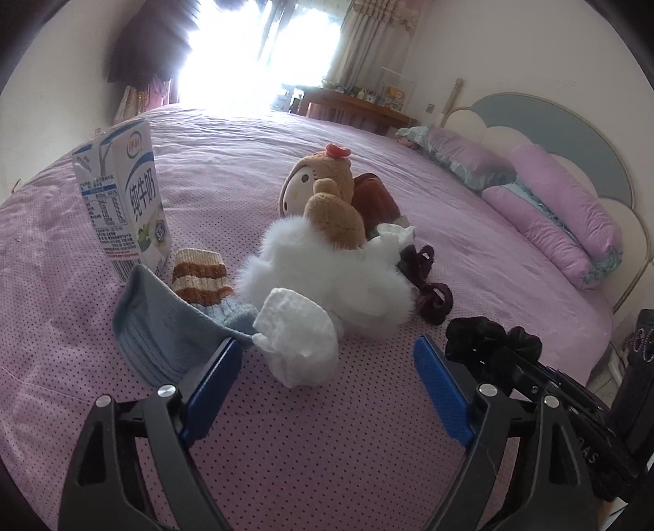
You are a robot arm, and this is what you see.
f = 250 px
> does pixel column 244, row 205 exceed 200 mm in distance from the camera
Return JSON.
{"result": true}
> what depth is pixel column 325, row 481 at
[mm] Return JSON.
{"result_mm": 100}
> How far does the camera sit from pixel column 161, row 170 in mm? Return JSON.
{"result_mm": 292}
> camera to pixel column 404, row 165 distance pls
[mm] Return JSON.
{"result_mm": 865}
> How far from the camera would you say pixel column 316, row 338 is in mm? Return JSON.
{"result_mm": 113}
